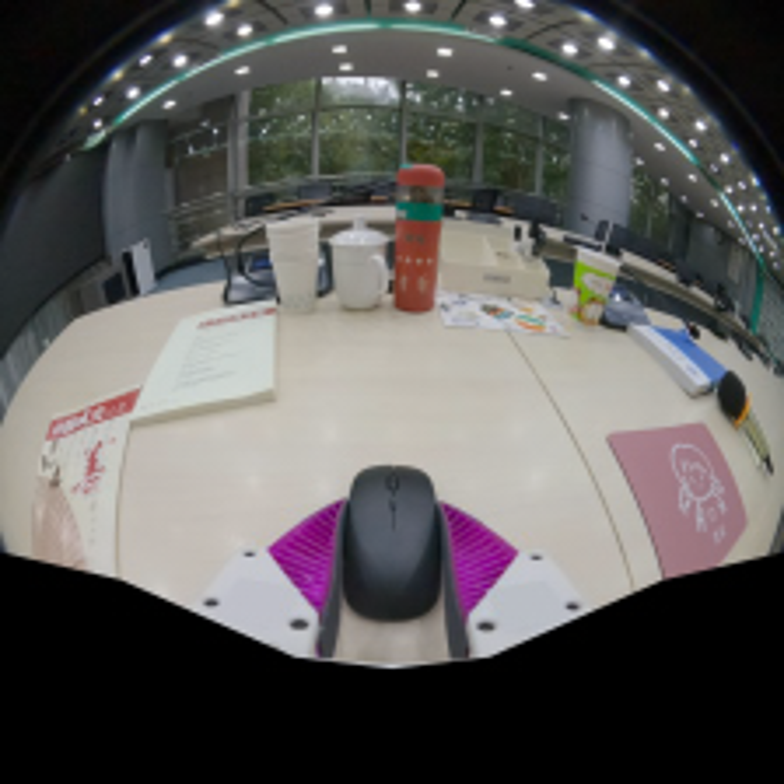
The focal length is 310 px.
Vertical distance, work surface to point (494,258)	60 millimetres
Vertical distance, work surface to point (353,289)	38 millimetres
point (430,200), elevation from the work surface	169 millimetres
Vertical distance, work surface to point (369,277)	57 millimetres
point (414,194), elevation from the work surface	177 millimetres
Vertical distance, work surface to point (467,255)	58 millimetres
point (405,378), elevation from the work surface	0 millimetres
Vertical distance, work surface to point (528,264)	57 millimetres
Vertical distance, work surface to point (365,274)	62 millimetres
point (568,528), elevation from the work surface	0 millimetres
